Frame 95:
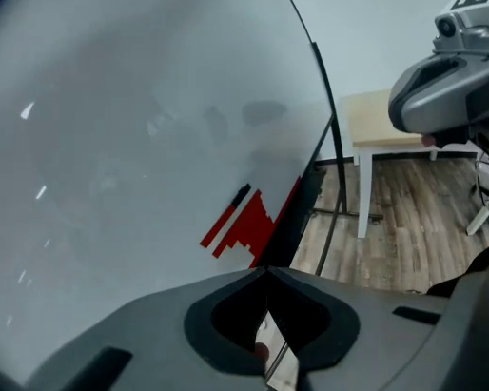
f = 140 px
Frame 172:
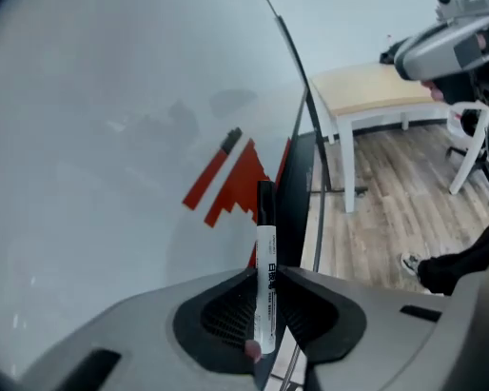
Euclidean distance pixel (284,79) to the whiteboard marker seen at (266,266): 40 centimeters
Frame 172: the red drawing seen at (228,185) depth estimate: 13 centimeters
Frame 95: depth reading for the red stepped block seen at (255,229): 20 centimeters
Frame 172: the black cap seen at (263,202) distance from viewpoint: 12 centimeters
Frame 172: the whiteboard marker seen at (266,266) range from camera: 11 centimeters
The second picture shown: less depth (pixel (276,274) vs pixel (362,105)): Pixel (276,274)
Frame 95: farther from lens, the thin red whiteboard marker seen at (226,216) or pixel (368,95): Pixel (368,95)
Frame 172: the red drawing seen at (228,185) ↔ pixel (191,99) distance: 8 centimeters
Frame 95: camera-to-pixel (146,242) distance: 11 centimeters
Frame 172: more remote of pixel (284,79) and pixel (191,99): Pixel (284,79)
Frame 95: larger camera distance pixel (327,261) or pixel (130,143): Pixel (327,261)
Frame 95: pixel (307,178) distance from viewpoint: 31 centimeters
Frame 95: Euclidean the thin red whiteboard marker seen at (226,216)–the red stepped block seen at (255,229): 6 centimeters
